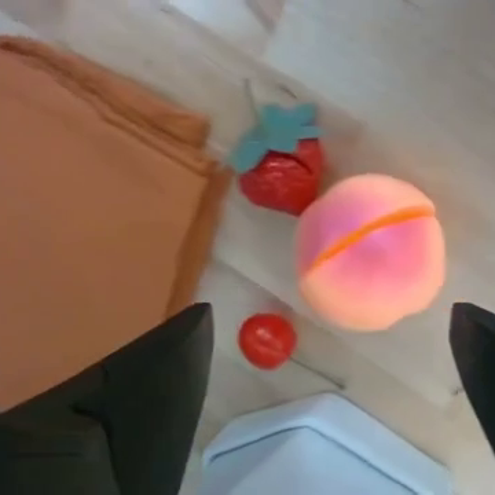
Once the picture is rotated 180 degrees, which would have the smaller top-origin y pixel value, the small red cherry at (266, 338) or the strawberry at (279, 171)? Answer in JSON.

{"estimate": "the small red cherry"}

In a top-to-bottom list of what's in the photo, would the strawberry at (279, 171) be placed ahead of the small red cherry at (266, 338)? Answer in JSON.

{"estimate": "yes"}

